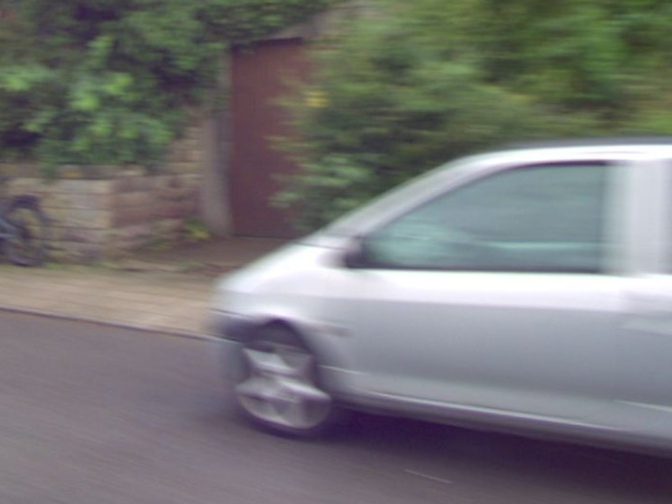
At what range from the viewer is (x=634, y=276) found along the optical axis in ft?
13.5

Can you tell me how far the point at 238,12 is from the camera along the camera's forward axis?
12.0m

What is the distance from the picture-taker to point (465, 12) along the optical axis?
8.77m

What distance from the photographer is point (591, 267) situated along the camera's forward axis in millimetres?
4164

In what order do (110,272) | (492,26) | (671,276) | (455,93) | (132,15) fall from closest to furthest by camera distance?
(671,276) < (455,93) < (492,26) < (110,272) < (132,15)

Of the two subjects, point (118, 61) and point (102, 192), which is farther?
point (118, 61)

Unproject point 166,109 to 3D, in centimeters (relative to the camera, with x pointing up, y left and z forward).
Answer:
(168, 206, 1173)

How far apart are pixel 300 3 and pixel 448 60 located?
4618 mm

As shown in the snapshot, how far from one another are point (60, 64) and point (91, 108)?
626 mm

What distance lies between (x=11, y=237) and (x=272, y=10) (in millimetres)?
4278

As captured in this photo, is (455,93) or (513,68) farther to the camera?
(513,68)

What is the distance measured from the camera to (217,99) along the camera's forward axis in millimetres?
12345

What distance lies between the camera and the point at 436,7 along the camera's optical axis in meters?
9.33

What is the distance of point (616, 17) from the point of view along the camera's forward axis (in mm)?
8414

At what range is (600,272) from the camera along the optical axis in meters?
4.15

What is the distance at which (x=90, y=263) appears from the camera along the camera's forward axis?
9975 millimetres

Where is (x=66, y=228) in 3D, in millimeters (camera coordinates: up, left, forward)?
(205, 2893, 10201)

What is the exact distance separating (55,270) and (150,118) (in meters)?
1.96

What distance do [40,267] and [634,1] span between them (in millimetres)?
6016

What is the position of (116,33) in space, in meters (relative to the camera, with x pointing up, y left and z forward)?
(2.32, 2.36, 10.21)

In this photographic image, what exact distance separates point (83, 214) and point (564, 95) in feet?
16.2

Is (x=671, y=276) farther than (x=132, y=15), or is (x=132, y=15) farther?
(x=132, y=15)

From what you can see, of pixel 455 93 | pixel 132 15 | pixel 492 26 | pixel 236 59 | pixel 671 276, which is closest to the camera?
pixel 671 276
